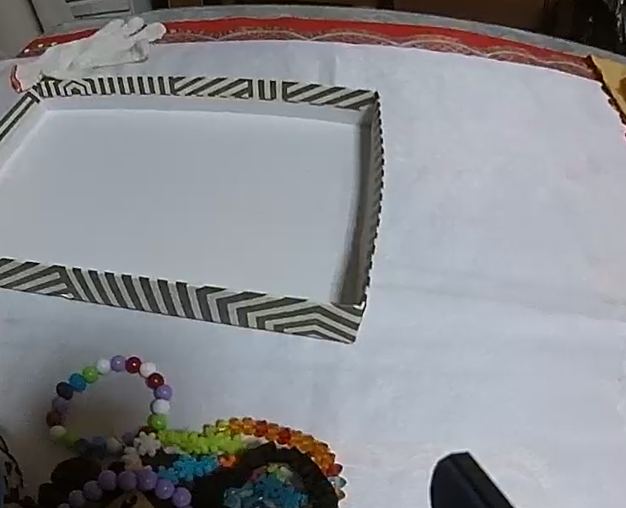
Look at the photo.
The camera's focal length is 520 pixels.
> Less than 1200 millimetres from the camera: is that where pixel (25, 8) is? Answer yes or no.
Yes
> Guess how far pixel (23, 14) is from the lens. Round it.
88 centimetres
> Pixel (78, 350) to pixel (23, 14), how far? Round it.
94 centimetres
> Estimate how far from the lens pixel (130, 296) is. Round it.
29 centimetres
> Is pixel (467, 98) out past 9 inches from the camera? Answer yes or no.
Yes
